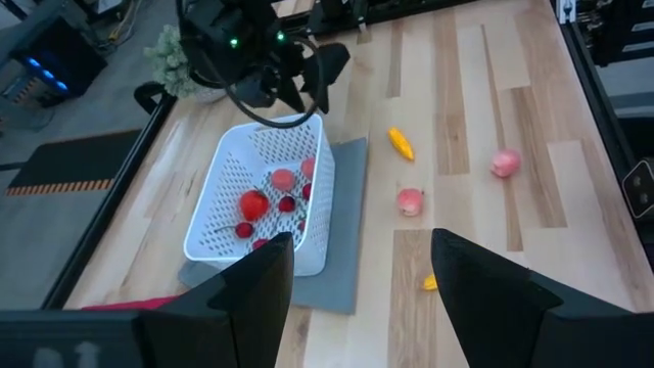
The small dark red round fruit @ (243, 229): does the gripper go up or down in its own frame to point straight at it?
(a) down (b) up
a
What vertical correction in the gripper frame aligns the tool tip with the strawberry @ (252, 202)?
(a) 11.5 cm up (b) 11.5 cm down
b
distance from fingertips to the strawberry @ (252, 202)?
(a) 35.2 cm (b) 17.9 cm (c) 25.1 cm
a
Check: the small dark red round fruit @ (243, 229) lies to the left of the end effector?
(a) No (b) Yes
b
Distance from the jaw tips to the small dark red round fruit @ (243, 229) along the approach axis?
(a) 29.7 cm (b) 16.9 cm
a
